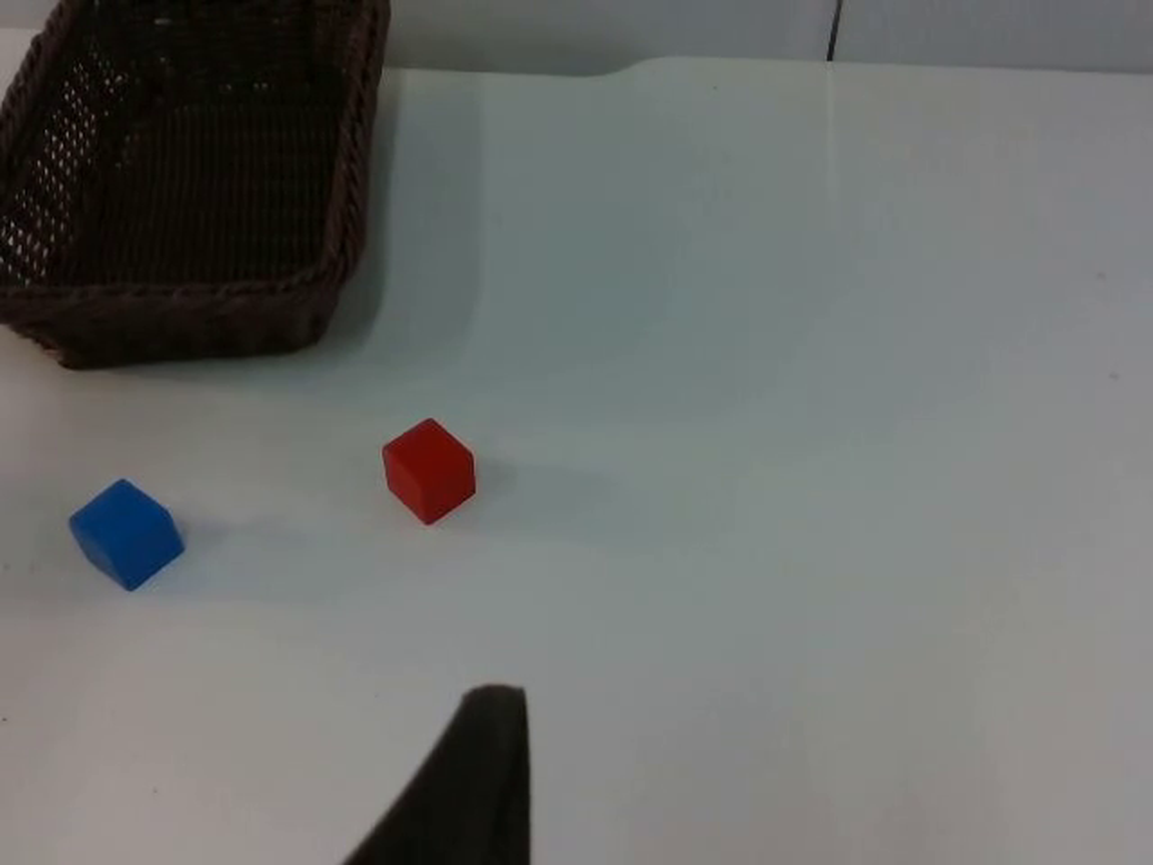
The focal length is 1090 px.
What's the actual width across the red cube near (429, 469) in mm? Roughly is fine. 42 millimetres
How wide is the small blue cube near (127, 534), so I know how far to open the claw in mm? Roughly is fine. 37 millimetres
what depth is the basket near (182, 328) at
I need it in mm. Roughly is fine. 524 millimetres
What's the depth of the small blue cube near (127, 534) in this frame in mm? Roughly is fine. 457 millimetres
